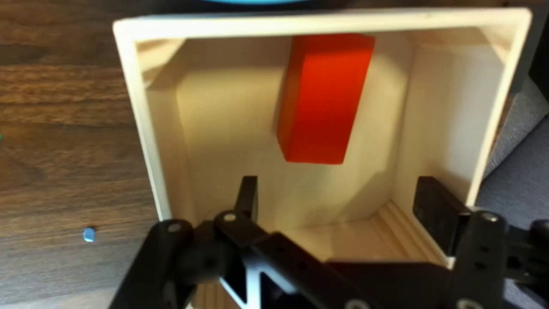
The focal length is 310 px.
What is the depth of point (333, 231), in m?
0.207
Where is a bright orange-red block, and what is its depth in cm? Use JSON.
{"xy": [326, 103], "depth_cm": 14.3}
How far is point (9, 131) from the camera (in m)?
0.151
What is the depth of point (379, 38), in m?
0.161
